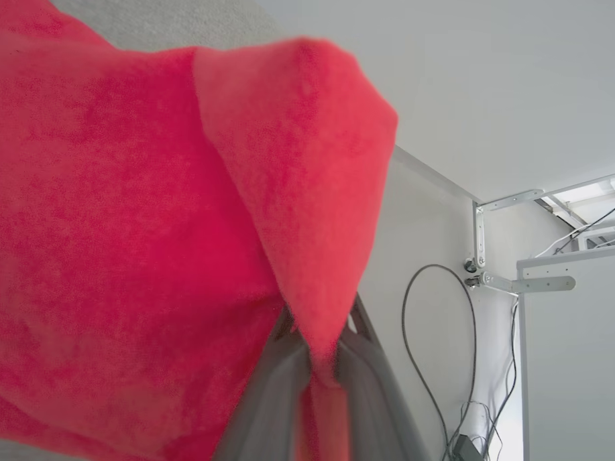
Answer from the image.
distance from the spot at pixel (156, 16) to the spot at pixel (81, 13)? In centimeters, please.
5.1 cm

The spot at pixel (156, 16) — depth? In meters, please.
0.234 m

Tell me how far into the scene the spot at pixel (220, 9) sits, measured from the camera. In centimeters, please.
27.9 cm

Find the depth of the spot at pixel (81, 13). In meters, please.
0.198 m

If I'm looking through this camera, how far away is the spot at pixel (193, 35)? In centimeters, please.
25.0 cm

